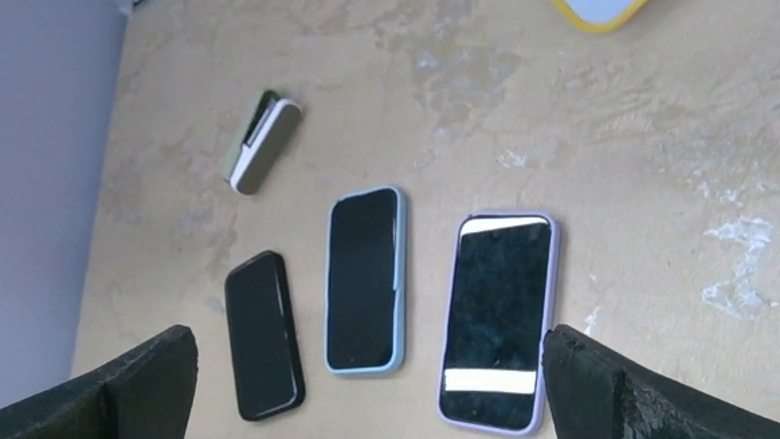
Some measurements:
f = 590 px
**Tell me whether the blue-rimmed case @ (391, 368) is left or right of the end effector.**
Confirmed: right.

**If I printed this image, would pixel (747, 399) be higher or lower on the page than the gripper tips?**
In the image, pixel (747, 399) appears lower than the gripper tips.

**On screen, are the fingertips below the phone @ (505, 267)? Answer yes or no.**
Yes.

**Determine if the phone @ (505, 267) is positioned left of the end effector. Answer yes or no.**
no

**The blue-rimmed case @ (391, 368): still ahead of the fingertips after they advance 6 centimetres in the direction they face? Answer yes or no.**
yes

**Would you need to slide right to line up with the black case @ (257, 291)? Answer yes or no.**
no

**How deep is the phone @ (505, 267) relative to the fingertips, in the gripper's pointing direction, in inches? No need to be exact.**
7 inches or so.

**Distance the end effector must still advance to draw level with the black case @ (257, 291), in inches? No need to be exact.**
10 inches along the approach axis.

